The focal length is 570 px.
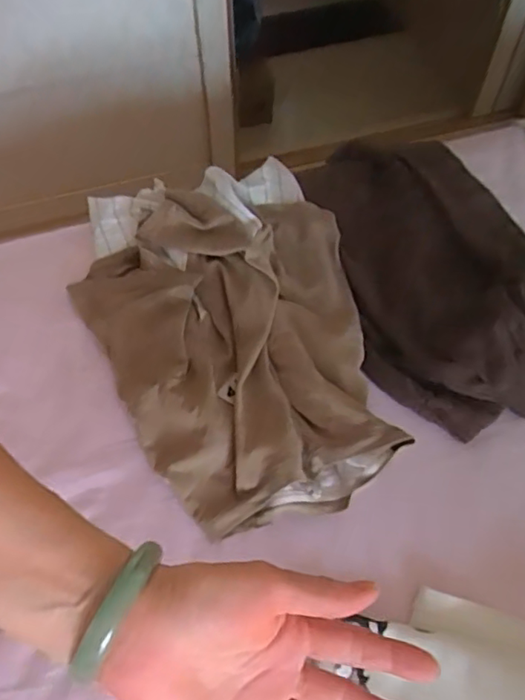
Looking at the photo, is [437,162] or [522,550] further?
[437,162]

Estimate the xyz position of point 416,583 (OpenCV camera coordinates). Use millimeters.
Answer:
(112, 171, 426)

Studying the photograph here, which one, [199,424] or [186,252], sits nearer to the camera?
[199,424]

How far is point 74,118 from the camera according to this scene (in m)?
0.97

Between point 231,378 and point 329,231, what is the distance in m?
0.19

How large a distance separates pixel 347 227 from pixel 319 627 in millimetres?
429

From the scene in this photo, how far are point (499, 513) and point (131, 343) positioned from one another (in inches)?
13.46

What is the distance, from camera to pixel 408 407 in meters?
0.51

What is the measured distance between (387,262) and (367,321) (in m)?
0.09

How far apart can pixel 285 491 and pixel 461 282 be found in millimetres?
292

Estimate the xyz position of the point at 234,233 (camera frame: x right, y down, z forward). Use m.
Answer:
(-0.029, -0.118, 0.574)

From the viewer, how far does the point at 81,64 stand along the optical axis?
897 mm

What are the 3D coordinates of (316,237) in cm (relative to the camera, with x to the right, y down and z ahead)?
(5.5, -11.5, 58.3)

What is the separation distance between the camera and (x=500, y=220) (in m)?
0.60

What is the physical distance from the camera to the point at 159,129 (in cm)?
100.9

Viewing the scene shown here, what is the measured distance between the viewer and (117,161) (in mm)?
1037

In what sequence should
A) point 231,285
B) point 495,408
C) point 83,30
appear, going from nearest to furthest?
point 495,408 → point 231,285 → point 83,30

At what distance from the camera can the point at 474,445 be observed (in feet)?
1.61

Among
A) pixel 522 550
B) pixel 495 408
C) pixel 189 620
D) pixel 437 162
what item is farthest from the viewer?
pixel 437 162

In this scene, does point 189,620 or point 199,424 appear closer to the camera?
point 189,620

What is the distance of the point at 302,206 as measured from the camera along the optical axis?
60.7 centimetres

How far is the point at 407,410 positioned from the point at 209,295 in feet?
0.72

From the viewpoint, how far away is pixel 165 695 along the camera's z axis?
0.25 meters
